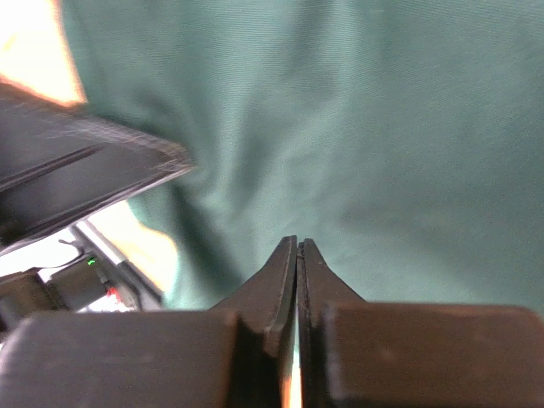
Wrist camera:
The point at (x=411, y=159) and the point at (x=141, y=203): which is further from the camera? The point at (x=141, y=203).
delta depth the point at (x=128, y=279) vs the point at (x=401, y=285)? 0.321 metres.
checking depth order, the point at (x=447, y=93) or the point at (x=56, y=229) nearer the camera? The point at (x=447, y=93).
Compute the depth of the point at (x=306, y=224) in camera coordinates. 0.190 metres.
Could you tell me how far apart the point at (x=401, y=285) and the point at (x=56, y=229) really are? 0.147 metres.
